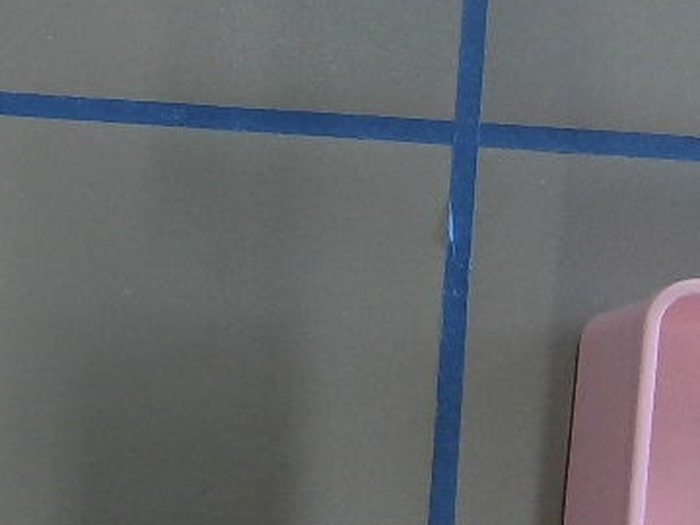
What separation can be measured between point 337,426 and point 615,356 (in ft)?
0.38

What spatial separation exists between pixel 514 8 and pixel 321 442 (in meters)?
0.19

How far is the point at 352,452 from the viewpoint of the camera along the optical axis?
14.26 inches

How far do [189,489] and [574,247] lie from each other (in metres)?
0.18

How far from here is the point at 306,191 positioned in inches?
14.43

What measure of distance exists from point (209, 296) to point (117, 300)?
38 millimetres

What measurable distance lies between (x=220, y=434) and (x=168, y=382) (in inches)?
1.17

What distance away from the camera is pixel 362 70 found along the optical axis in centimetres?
36.9

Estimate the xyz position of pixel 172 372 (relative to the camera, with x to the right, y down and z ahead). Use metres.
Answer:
(-0.072, 0.044, 0.362)

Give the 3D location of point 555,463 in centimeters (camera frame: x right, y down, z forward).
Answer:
(7.9, 7.8, 36.3)

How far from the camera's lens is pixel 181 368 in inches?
14.25

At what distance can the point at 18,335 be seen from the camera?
36.1cm

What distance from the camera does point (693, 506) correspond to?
14.18 inches

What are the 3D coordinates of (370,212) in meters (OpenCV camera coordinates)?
(0.008, -0.020, 0.367)

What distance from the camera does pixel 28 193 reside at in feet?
1.20

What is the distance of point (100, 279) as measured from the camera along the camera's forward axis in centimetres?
36.3

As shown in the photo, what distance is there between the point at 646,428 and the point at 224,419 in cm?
16.6

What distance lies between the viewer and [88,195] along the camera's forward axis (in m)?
0.36
